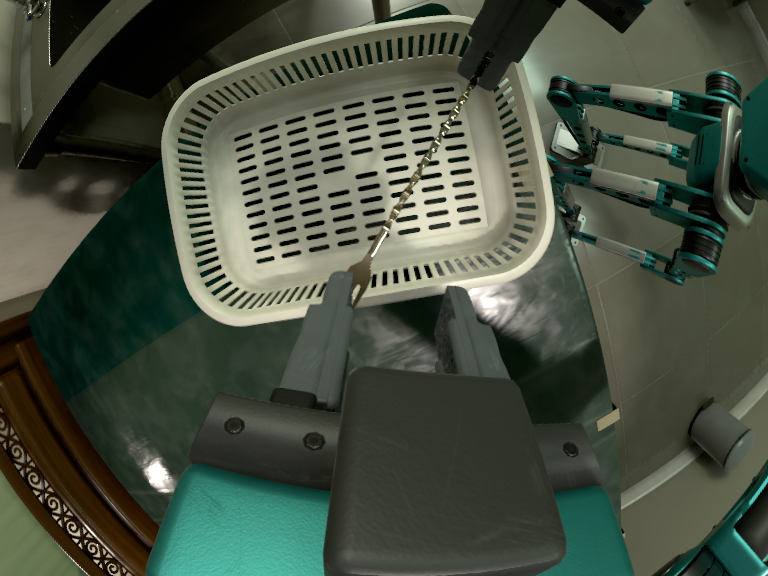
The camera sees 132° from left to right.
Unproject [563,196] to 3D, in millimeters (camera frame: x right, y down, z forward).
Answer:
(446, -227, 724)

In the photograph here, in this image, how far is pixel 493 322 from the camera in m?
0.34

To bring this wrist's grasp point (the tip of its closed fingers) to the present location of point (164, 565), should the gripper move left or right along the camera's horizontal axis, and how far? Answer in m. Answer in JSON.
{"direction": "left", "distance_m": 0.042}

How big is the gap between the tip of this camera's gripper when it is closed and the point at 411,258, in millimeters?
171

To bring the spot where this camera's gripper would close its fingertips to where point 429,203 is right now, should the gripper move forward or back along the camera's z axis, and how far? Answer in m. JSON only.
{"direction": "forward", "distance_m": 0.160}

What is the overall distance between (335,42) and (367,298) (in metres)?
0.22

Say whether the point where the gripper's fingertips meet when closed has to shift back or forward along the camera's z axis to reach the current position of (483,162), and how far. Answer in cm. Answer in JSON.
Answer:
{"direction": "forward", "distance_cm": 14.4}

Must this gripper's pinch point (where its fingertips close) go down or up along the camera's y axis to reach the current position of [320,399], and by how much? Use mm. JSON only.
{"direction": "down", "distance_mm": 23}

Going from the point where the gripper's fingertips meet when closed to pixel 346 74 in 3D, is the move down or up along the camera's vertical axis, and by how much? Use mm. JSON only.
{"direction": "up", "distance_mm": 216}

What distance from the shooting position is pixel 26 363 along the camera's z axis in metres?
0.38

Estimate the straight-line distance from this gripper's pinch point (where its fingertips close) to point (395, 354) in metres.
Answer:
0.21

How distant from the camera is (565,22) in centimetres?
84.6

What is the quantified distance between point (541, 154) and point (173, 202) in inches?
12.87

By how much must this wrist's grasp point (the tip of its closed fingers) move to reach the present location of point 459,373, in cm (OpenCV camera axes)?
(1.9, 2.0, -5.3)

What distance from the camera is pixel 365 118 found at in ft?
0.98

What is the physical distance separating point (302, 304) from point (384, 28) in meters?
0.25

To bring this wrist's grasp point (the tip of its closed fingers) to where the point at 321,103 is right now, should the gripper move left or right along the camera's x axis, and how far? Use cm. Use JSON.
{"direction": "left", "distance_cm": 6.9}

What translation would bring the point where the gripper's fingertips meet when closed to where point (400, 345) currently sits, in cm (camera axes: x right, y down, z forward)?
(1.2, 5.4, 19.3)

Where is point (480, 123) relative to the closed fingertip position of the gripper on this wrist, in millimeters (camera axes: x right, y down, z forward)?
(90, -170, 135)

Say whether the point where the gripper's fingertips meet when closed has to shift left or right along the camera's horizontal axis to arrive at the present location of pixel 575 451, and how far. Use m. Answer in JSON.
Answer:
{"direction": "right", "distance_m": 0.041}
